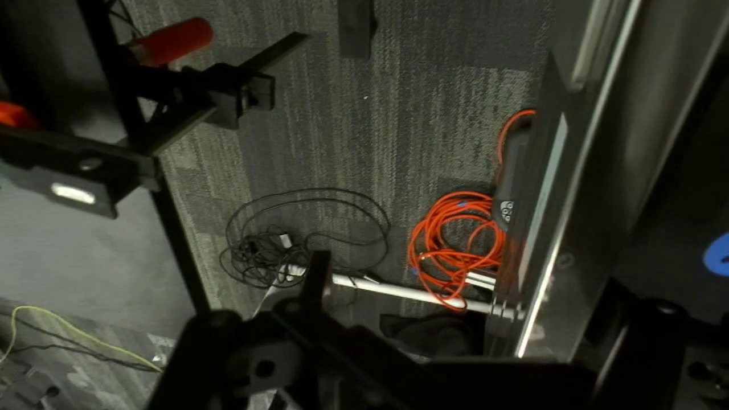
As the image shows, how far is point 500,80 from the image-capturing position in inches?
37.15

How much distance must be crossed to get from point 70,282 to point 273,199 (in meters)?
1.033

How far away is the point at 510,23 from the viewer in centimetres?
86.9

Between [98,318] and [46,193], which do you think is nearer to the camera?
[46,193]

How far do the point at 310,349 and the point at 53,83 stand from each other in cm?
18.0

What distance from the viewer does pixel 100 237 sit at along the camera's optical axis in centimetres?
25.6

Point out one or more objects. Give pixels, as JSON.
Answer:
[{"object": "coiled orange cable", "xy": [455, 259]}]

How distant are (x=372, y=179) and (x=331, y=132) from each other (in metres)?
0.177

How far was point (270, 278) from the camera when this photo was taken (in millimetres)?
1529

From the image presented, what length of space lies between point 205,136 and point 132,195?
1100mm

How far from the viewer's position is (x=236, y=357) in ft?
0.331

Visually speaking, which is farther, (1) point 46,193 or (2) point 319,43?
(2) point 319,43

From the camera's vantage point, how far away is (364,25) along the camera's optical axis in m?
0.897

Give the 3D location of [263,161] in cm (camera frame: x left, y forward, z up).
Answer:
(30.3, 124.2, 13.6)

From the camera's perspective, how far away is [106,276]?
283 mm

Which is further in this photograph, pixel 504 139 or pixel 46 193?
pixel 504 139

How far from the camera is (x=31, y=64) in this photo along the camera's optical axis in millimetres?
184

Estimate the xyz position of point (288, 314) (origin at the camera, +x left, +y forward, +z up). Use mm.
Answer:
(21, 111, -29)
